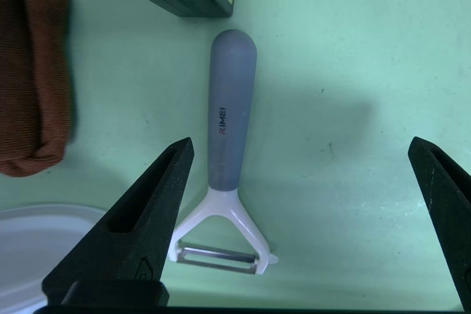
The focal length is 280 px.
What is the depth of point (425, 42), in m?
0.153
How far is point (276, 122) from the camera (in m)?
0.168
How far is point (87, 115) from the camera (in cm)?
17.8
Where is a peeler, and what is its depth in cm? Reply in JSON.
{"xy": [230, 130], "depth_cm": 15.2}
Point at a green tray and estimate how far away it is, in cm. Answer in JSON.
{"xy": [386, 87], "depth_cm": 15.9}
